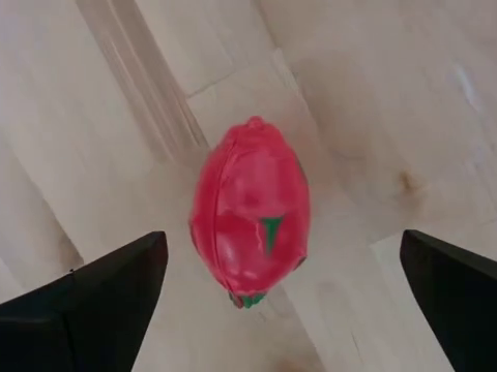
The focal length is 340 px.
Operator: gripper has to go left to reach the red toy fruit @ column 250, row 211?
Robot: Yes
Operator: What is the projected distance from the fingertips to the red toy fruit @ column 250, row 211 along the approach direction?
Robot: Approx. 0.006 m
